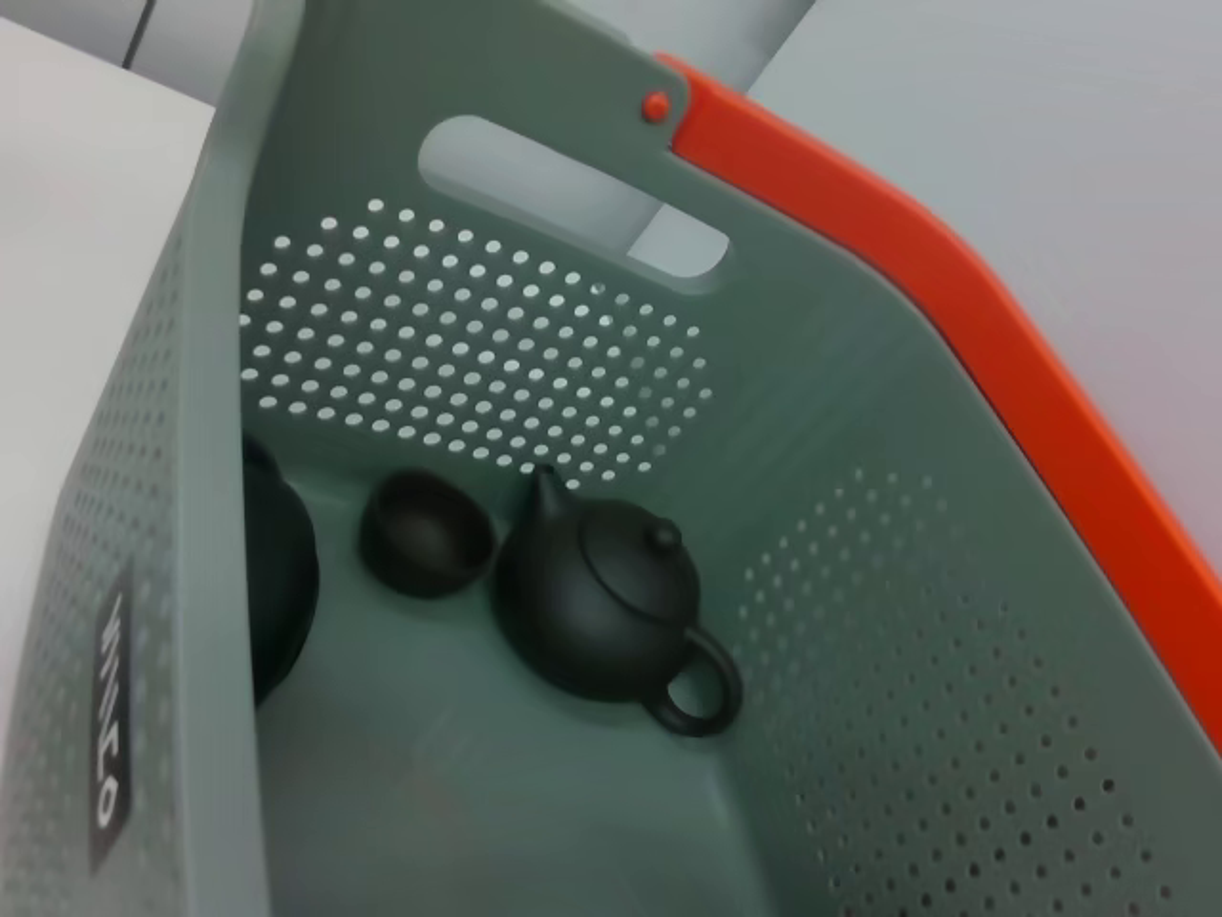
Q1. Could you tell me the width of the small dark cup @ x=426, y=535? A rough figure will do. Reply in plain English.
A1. 0.05 m or so.

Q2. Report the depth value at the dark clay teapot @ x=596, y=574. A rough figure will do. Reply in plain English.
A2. 0.40 m from the camera.

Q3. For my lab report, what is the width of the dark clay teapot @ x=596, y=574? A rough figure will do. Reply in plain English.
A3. It measures about 0.09 m.

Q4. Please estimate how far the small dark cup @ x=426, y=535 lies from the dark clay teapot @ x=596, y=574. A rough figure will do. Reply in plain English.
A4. Roughly 0.06 m.

